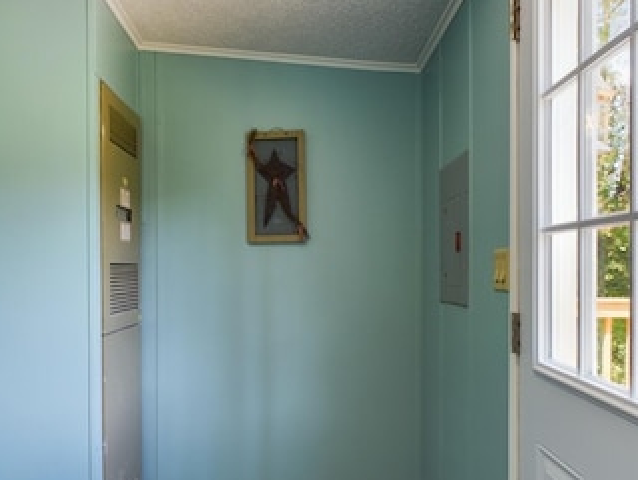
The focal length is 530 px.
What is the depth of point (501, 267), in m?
1.43
